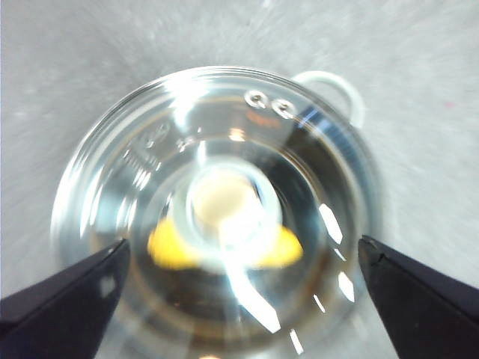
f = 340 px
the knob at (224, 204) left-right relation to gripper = left
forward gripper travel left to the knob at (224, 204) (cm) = 6
